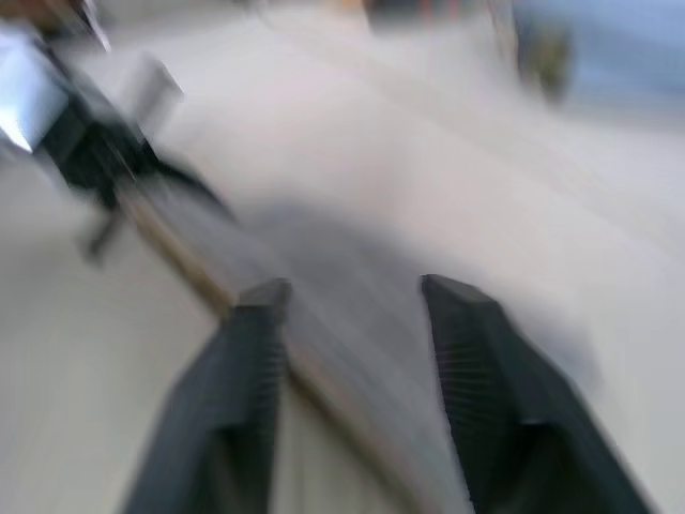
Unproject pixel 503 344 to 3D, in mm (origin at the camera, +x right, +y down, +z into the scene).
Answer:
(27, 15, 69)

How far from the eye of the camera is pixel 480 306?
0.250 ft

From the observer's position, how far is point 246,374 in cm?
6.6

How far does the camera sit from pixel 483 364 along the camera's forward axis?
70 millimetres

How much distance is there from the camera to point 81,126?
205mm

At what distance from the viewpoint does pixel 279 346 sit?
7.4 centimetres

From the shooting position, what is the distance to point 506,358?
6.7 cm

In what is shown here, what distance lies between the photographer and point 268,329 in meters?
0.074

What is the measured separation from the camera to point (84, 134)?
0.676ft

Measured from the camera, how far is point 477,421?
71 mm
